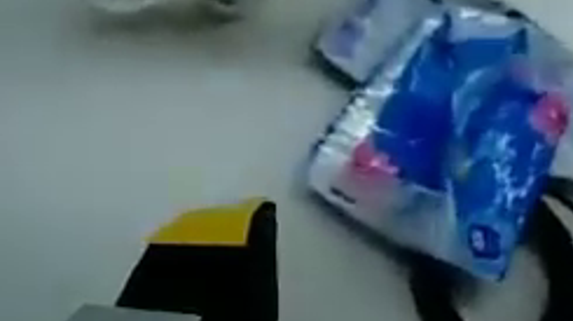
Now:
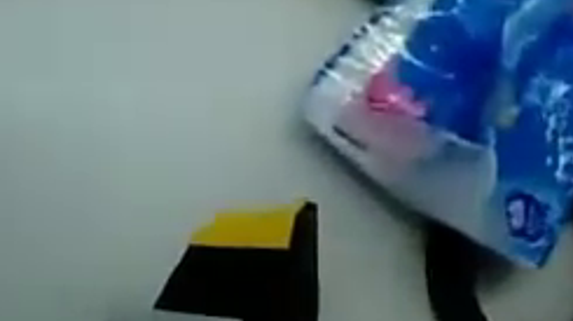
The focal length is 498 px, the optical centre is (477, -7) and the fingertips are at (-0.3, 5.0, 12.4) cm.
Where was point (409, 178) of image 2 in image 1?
[392, 222]
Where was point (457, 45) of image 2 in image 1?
[417, 115]
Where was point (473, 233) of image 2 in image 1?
[445, 258]
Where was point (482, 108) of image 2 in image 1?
[441, 164]
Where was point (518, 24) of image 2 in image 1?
[464, 94]
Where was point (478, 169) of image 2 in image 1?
[442, 211]
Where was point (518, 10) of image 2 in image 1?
[463, 83]
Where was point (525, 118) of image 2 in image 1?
[476, 167]
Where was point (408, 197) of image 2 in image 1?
[392, 236]
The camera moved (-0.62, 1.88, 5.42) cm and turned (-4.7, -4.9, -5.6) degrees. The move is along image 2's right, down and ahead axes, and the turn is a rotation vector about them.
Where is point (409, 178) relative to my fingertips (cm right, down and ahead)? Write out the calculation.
Same point in image 1: (392, 222)
Lens distortion: too large to triangulate
Depth by eye ≈ 15.0 cm
Right of the camera ≈ -2.2 cm
Down from the camera ≈ 5.9 cm
Offset = (right, down, depth) − fingertips = (-2.2, 5.9, 15.0) − (-0.3, 5.0, 12.4) = (-1.9, 0.9, 2.6) cm
Would the fingertips close on that exact spot? no
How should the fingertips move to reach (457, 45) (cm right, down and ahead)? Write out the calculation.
Same point in image 1: (417, 115)
Lens distortion: too large to triangulate
Depth by eye ≈ 19.9 cm
Right of the camera = (x − centre x) × depth / focal length = (457 − 477) × 19.9 / 498 = -0.8 cm
Down from the camera = (y − centre y) × depth / focal length = (45 − (-7)) × 19.9 / 498 = 2.1 cm
Offset = (right, down, depth) − fingertips = (-0.8, 2.1, 19.9) − (-0.3, 5.0, 12.4) = (-0.5, -2.9, 7.5) cm
Would the fingertips close on that exact spot? no
